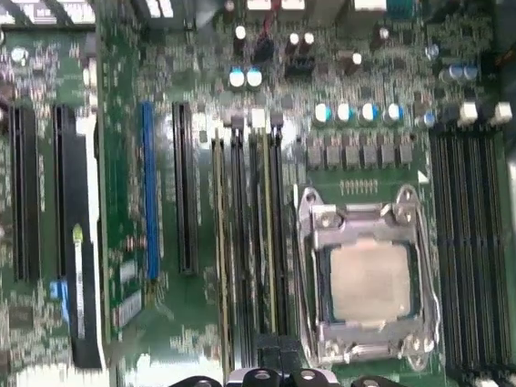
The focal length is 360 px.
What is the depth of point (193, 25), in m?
0.195
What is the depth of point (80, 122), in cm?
13.0
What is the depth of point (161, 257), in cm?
19.1
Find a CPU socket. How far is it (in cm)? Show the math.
Position in the image: (369, 302)
Opposite edges: (366, 204), (369, 359)
Apparent span = sqrt((369 - 366)**2 + (359 - 204)**2) = 155 px
Real span ~ 8.4 cm
Distance = focal length * real span / apparent span = 360 * 8.4 / 155 = 19.5 cm
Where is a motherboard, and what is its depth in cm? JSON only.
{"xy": [279, 164], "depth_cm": 19.6}
